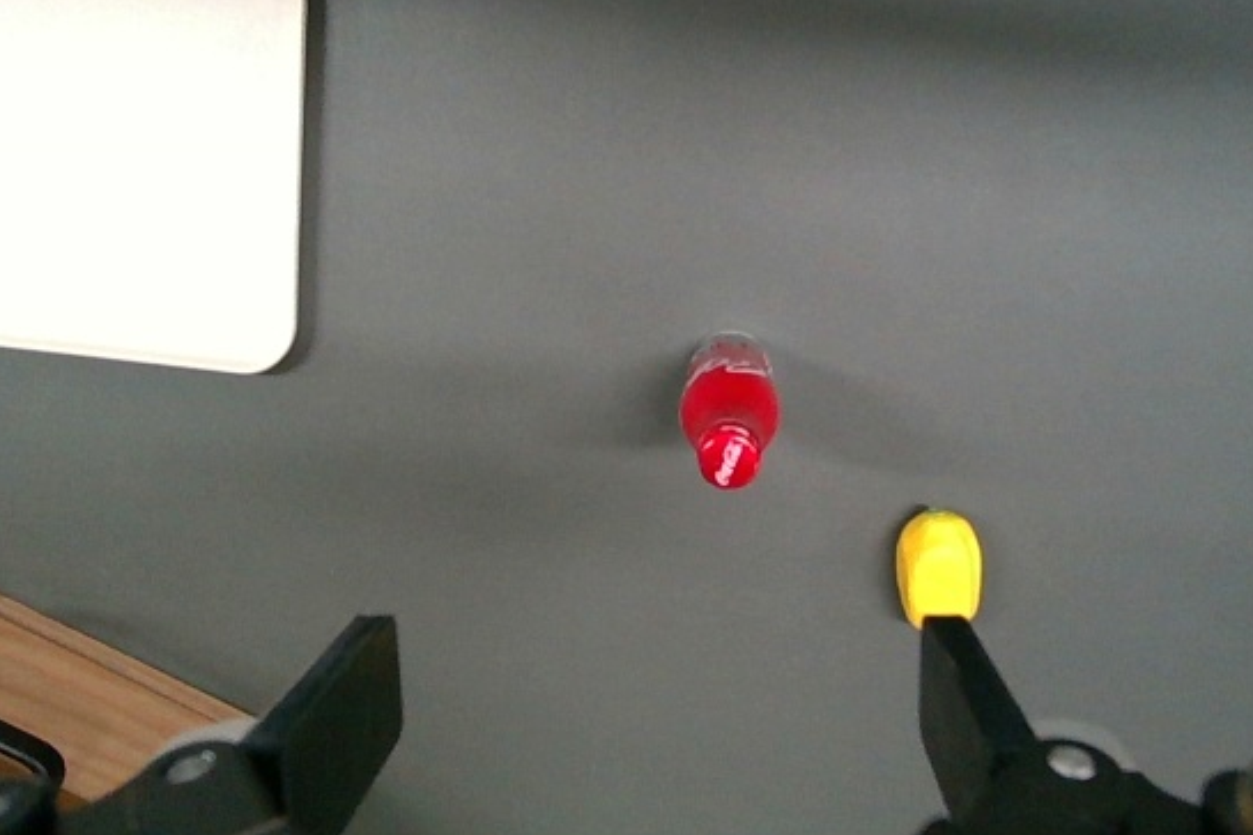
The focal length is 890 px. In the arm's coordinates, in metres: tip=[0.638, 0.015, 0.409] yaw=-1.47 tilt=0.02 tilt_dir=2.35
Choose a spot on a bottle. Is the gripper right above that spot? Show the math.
Bottle: pixel (727, 408)
Where the gripper would land: (705, 319)
Offset right in the picture ≈ 0.014 m
Offset up in the picture ≈ -0.023 m
Picture right, in the arm's axes = (cos(yaw), sin(yaw)) = (cos(-1.47), sin(-1.47)) = (0.101, -0.995)
Picture up, in the arm's axes = (-sin(yaw), cos(yaw)) = (0.995, 0.101)
Move = offset right * picture right + offset up * picture up = 0.014 * (0.101, -0.995) + (-0.023) * (0.995, 0.101) = (-0.021, -0.016) m
Target = tip + move = (0.638, 0.015) + (-0.021, -0.016) = (0.617, -0.001) m
Distance to move = sqrt((-0.021)^2 + (-0.016)^2) = 0.026 m
Lined up (within 0.02 m)? 0.026 >= 0.02, so no
